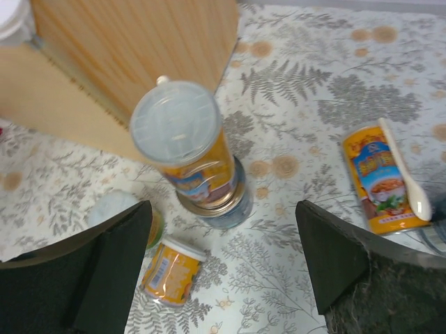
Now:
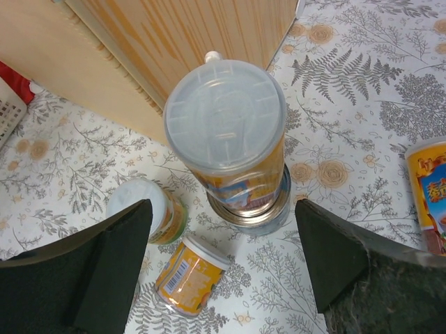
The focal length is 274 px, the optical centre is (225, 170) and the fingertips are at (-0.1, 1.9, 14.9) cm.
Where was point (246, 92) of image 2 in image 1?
[190, 104]
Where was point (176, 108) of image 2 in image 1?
[139, 121]
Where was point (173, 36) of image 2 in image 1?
[131, 66]
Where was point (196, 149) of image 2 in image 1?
[157, 150]
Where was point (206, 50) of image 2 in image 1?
[159, 75]
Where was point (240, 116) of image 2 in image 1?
[188, 121]
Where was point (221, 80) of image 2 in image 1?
[170, 97]
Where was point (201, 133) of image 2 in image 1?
[160, 137]
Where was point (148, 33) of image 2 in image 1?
[110, 65]
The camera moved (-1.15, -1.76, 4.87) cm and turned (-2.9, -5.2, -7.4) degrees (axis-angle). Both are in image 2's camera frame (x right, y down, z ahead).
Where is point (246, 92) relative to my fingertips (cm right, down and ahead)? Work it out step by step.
Match in image 1: (190, 104)
Lens distortion: small
With the camera's turn undone = (190, 104) rotated by (2.9, 5.2, 7.4) degrees = (224, 87)
Shift in x = 224 - 246 = -22 px
Pixels from centre = 224 - 225 = -1 px
Depth = (focal length * move right - pixels from centre * move ahead) / shift = (274 * (-1.15) - (-1) * 4.87) / (-22) = (-315.1 - (-4.87)) / (-22) = -310.23 / (-22) = 14.1 cm
Right of the camera = (x - centre x) * depth / focal length = (246 - 225) * 14.1 / 274 = 1.1 cm
Down from the camera = (y - centre y) * depth / focal length = (92 - 170) * 14.1 / 274 = -4.0 cm
From the fingertips = (right, down, depth) - fingertips = (1.1, -4.0, 14.1) - (-0.1, 1.9, 14.9) = (1.2, -5.9, -0.8) cm
If I closed now, would that point be between the fingertips? no
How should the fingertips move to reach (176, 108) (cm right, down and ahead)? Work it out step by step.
Match in image 1: (139, 121)
Lens distortion: small
With the camera's turn undone = (139, 121) rotated by (2.9, 5.2, 7.4) degrees = (173, 99)
Shift in y = 99 - 108 = -9 px, too small to triangulate
Depth: about 14.6 cm
Right of the camera = (x - centre x) * depth / focal length = (176 - 225) * 14.6 / 274 = -2.6 cm
Down from the camera = (y - centre y) * depth / focal length = (108 - 170) * 14.6 / 274 = -3.3 cm
From the fingertips = (right, down, depth) - fingertips = (-2.6, -3.3, 14.6) - (-0.1, 1.9, 14.9) = (-2.5, -5.2, -0.3) cm
If I closed now, would that point be between the fingertips? no
